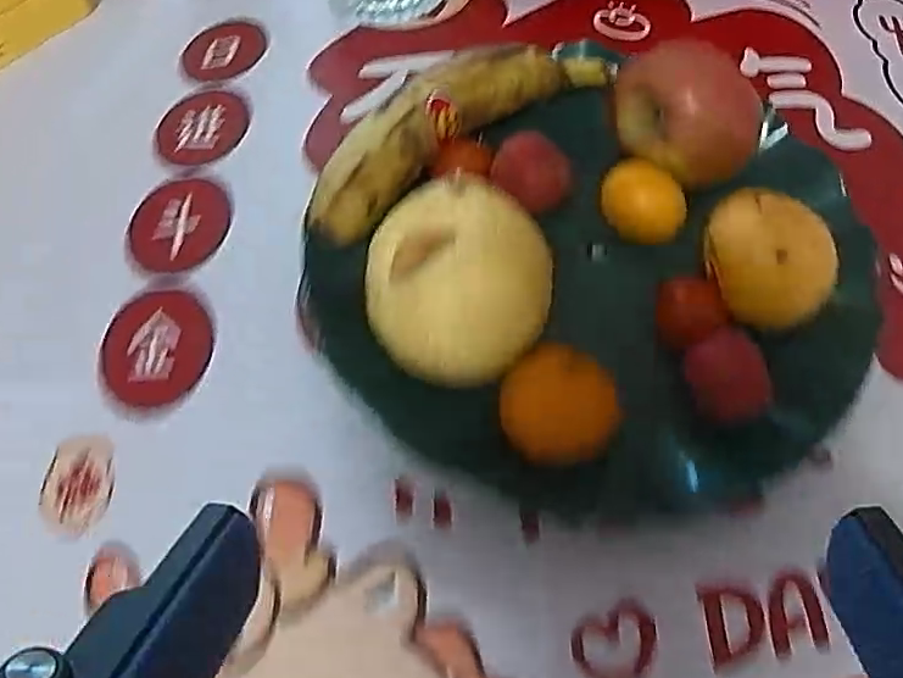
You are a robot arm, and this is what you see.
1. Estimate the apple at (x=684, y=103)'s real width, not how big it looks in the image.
6.8 centimetres.
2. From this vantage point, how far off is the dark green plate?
25.9 centimetres.
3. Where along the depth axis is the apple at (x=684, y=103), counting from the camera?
30.2 centimetres.
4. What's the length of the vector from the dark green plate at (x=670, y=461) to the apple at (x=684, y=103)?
14.7 centimetres.
